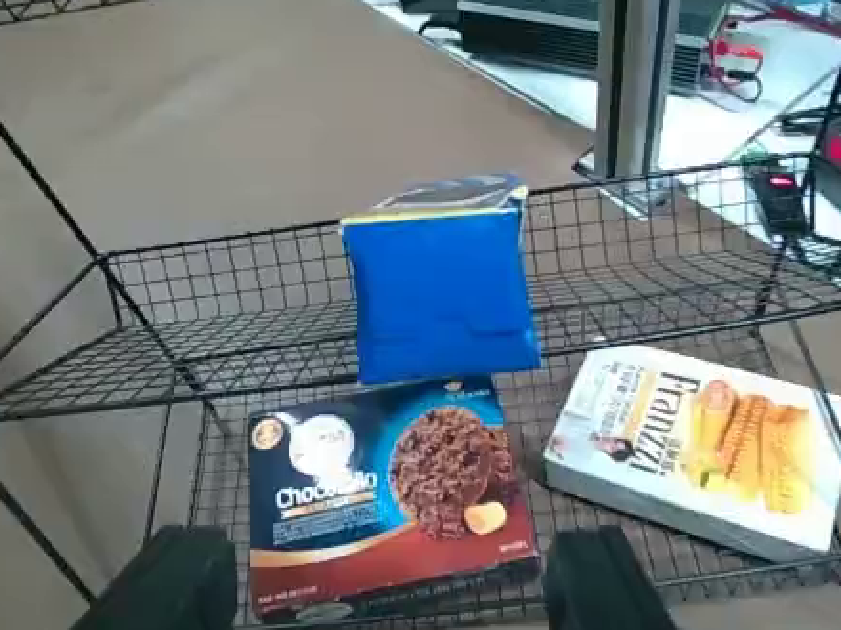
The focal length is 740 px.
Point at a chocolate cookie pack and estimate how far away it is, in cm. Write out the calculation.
Pixel: (385, 491)
Edges: (250, 526), (519, 476)
Size in pixels = √((519 − 250)² + (526 − 476)²) = 274 px
Physical size ≈ 15.5 cm
Depth = focal length × physical size ÷ size in pixels = 740 × 15.5 ÷ 274 = 41.9 cm
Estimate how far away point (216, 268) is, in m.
0.629
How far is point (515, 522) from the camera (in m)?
0.403
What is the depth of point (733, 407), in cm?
43.6
